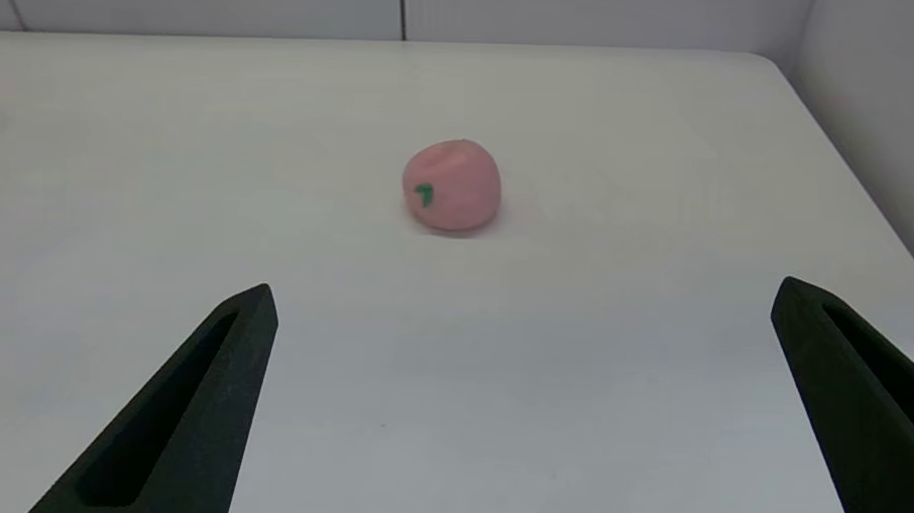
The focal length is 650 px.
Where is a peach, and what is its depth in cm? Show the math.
Pixel: (452, 185)
Edges: (403, 191), (501, 183)
Size in the image = sqrt((501 - 403)^2 + (191 - 183)^2) = 98 px
True size ≈ 6.3 cm
Distance = focal length * true size / size in the image = 650 * 6.3 / 98 = 41.8 cm
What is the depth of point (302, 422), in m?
0.310
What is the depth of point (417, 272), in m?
0.395
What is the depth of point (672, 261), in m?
0.405
